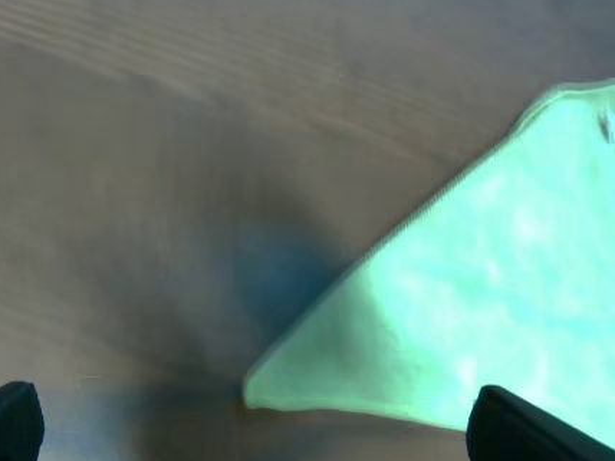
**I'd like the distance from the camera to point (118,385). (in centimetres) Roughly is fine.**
22 cm.

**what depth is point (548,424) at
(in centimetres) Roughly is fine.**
8 cm.

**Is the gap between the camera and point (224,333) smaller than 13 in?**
Yes.

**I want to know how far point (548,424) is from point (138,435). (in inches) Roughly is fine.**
7 in.

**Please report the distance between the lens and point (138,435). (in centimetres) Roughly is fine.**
21 cm.

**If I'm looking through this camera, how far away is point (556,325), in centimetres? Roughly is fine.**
31 cm.

